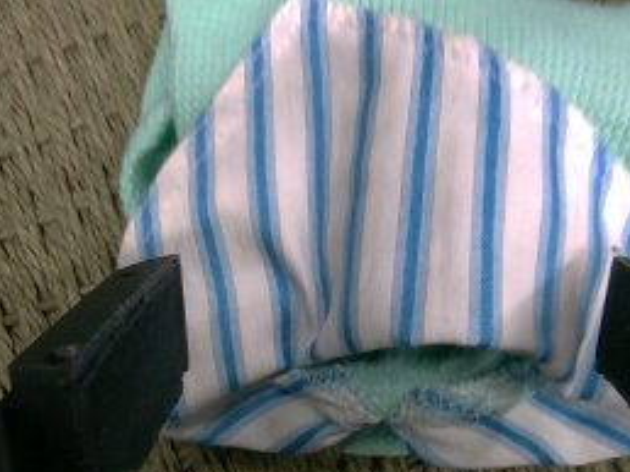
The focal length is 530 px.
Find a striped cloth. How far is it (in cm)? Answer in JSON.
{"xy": [394, 204], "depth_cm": 10.8}
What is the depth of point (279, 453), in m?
0.138
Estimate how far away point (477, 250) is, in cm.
10.5
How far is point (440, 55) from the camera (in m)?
0.109
